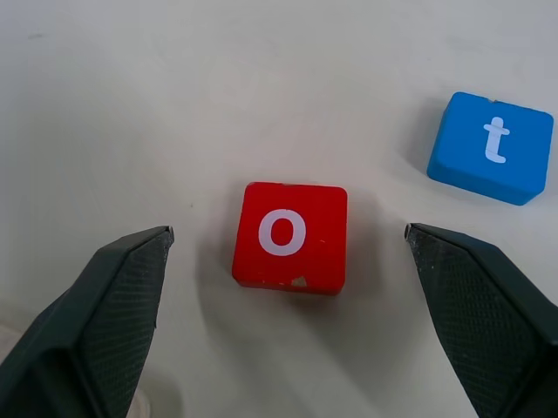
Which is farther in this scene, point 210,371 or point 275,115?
point 275,115

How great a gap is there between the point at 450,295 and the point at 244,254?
0.181ft

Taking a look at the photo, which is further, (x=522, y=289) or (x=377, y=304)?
(x=377, y=304)

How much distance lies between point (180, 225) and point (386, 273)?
71 mm

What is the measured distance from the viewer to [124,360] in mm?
70

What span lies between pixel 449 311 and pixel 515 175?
6.0 cm

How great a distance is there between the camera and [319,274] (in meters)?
0.098

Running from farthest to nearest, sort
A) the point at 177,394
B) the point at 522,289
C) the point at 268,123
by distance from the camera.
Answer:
the point at 268,123 > the point at 177,394 > the point at 522,289

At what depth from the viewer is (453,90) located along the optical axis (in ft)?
0.448

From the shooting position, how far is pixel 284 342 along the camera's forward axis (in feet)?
0.335

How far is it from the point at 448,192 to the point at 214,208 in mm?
82

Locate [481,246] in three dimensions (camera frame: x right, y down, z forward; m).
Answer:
(0.046, 0.008, 0.075)

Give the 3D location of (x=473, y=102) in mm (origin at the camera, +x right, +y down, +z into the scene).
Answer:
(72, -38, 122)

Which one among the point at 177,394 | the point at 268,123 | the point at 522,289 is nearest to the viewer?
the point at 522,289

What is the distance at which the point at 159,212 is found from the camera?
4.86 inches

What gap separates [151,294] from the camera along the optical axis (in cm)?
8.5

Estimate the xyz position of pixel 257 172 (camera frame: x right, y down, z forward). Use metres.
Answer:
(-0.006, -0.013, 0.127)

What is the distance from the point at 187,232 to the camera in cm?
12.0

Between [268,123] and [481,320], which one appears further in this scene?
[268,123]

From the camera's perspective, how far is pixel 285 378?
3.86 inches

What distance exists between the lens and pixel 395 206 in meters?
0.118

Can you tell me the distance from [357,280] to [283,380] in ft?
0.121

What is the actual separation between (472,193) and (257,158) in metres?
0.077
